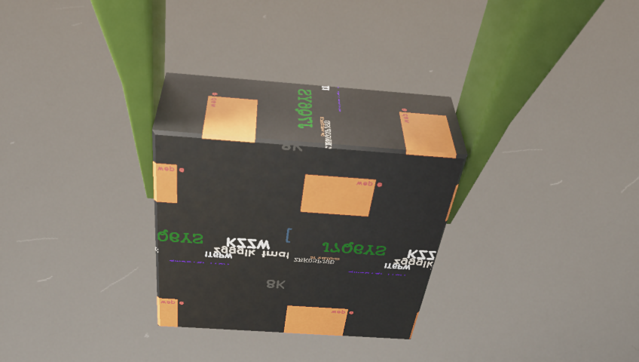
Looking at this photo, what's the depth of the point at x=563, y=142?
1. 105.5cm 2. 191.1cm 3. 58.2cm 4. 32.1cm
3. 58.2cm
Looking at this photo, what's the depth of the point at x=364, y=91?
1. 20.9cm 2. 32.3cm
1. 20.9cm
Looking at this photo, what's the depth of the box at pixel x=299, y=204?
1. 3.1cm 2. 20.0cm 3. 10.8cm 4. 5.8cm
2. 20.0cm
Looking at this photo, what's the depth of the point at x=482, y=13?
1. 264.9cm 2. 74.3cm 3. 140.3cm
2. 74.3cm
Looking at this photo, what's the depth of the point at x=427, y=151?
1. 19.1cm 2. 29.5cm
1. 19.1cm
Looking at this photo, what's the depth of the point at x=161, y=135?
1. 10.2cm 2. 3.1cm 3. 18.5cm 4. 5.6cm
3. 18.5cm
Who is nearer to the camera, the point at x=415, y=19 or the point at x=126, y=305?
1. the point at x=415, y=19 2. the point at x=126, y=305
2. the point at x=126, y=305
